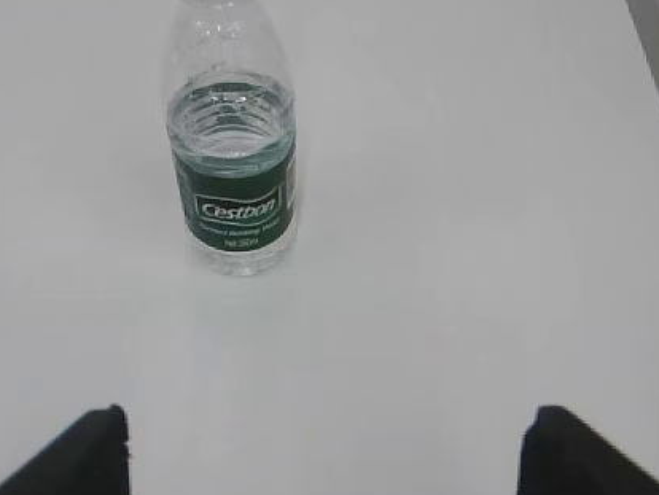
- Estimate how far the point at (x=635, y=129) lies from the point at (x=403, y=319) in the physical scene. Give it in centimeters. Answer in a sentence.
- The point at (x=403, y=319) and the point at (x=635, y=129) sit about 21.0 centimetres from each other.
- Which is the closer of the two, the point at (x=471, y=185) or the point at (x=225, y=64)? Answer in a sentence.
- Of the two, the point at (x=471, y=185) and the point at (x=225, y=64), the one nearest the camera is the point at (x=225, y=64).
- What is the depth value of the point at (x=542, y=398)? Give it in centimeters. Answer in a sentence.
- The photo places the point at (x=542, y=398) at a depth of 37.4 centimetres.
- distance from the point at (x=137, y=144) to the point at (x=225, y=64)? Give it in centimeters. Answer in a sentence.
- The point at (x=137, y=144) and the point at (x=225, y=64) are 16.6 centimetres apart.
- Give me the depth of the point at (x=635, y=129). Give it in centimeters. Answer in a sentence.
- The distance from the camera to the point at (x=635, y=129) is 49.3 centimetres.
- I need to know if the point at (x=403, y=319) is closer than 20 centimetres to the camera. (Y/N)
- N
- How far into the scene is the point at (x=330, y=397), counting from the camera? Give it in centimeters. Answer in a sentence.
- Seen from the camera, the point at (x=330, y=397) lies at a depth of 37.1 centimetres.
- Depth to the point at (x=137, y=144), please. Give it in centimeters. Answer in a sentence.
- The distance from the camera to the point at (x=137, y=144) comes out to 47.4 centimetres.
